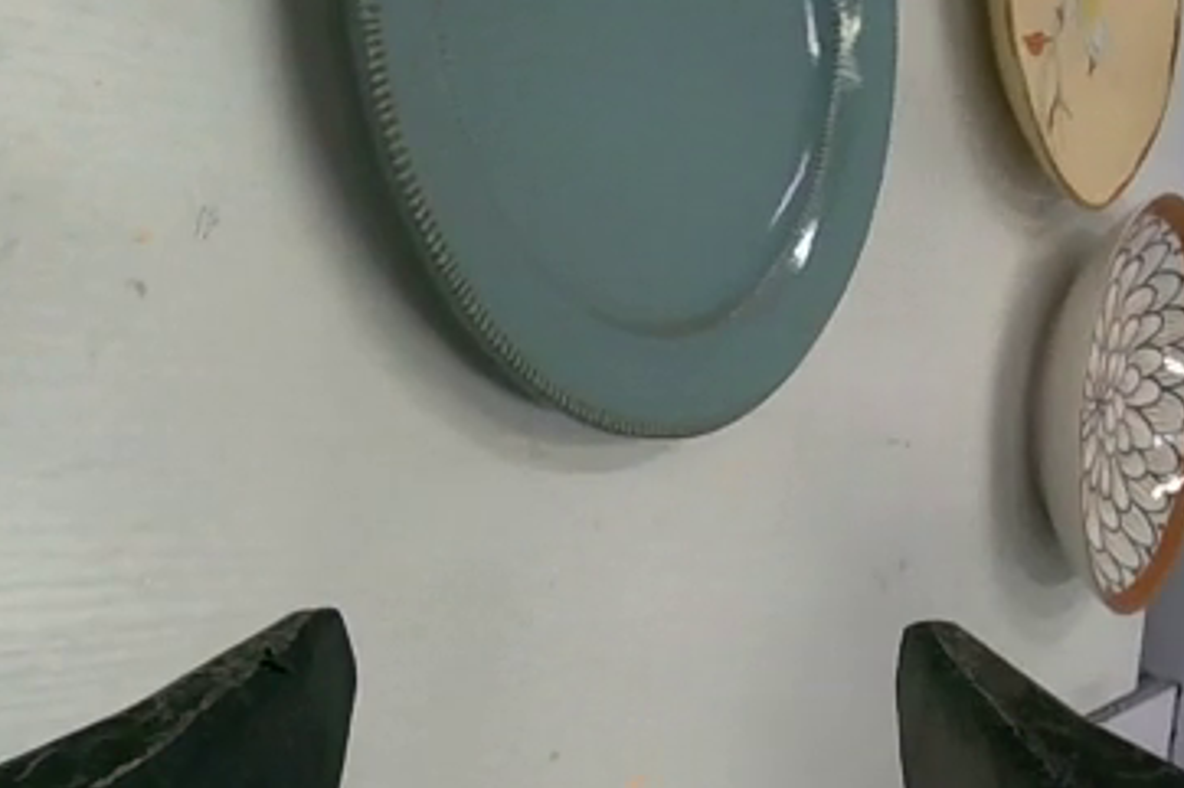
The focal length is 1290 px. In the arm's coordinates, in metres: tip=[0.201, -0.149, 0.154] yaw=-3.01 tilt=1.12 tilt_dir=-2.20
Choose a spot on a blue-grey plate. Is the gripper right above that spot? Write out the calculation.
Blue-grey plate: at (609, 47)
Going straight down, the gripper lands at: (17, 515)
Offset right in the image ≈ 0.154 m
Offset up in the image ≈ 0.100 m
Image right, in the arm's axes = (cos(yaw), sin(yaw)) = (cos(-3.01), sin(-3.01)) = (-0.991, -0.131)
Image up, in the arm's axes = (-sin(yaw), cos(yaw)) = (0.131, -0.991)
Move = offset right · image right + offset up · image up = 0.154 · (-0.991, -0.131) + 0.100 · (0.131, -0.991) = (-0.140, -0.119) m
New position = tip + move = (0.201, -0.149) + (-0.140, -0.119) = (0.061, -0.268) m
Length of the move = √((-0.140)² + (-0.119)²) = 0.184 m
Lined up (within 0.02 m)? 0.184 ≥ 0.02, so no
